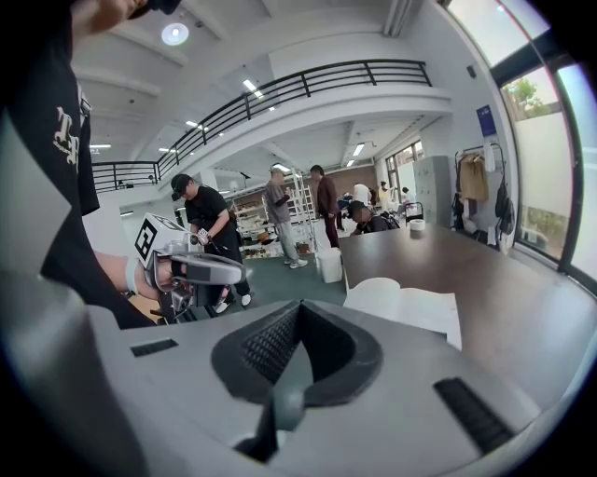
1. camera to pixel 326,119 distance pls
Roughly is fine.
about 2.0 m
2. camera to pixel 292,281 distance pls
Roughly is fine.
about 2.1 m
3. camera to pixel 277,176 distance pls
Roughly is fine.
about 2.3 m
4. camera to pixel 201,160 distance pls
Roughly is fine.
about 2.8 m
